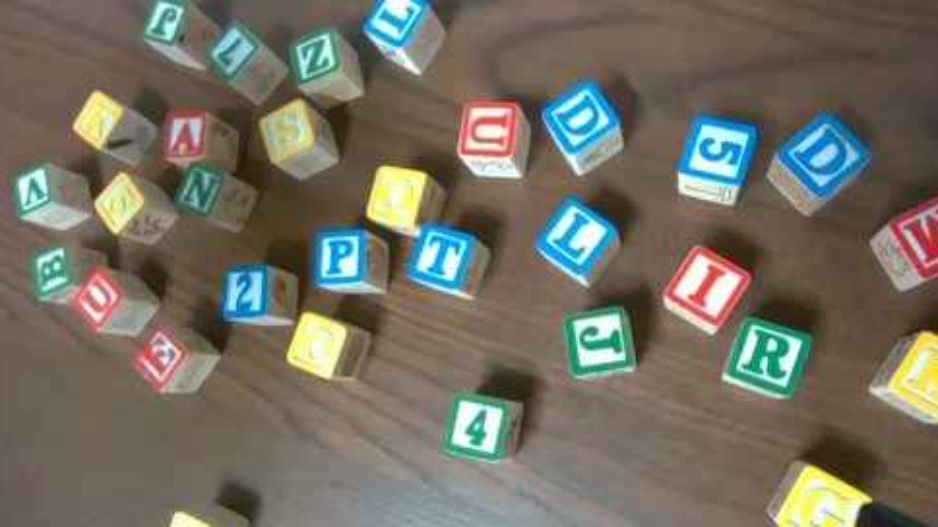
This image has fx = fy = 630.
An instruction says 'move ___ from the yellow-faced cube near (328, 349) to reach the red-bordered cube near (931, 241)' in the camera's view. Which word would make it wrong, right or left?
left
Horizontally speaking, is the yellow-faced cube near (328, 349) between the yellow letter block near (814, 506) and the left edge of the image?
yes
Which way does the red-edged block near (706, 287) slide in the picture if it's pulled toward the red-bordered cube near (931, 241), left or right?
right
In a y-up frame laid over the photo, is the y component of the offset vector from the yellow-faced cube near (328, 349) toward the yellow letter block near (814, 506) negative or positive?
negative
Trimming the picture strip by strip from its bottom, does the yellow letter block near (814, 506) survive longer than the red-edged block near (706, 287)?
no
